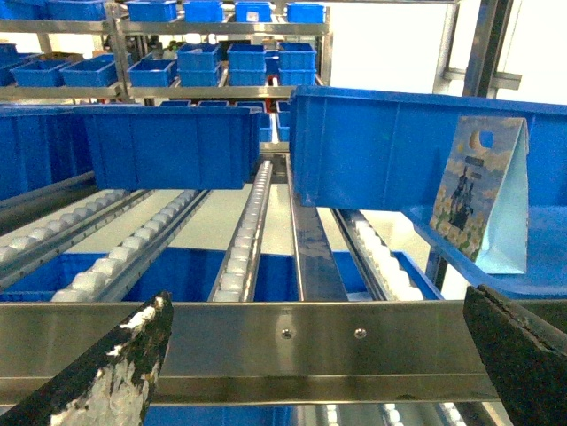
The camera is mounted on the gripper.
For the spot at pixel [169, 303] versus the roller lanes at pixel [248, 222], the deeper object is the roller lanes at pixel [248, 222].
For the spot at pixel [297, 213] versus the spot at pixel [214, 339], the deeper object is the spot at pixel [297, 213].
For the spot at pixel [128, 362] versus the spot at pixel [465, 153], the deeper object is the spot at pixel [465, 153].
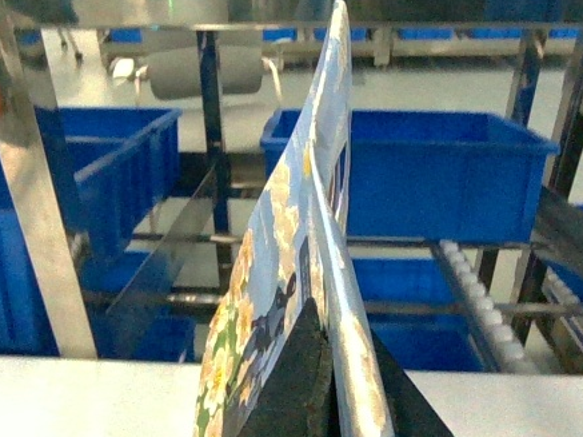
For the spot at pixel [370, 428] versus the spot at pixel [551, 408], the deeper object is the spot at pixel [551, 408].
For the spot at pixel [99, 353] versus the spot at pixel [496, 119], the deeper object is the spot at pixel [496, 119].
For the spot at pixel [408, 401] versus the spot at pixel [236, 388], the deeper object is the spot at pixel [236, 388].
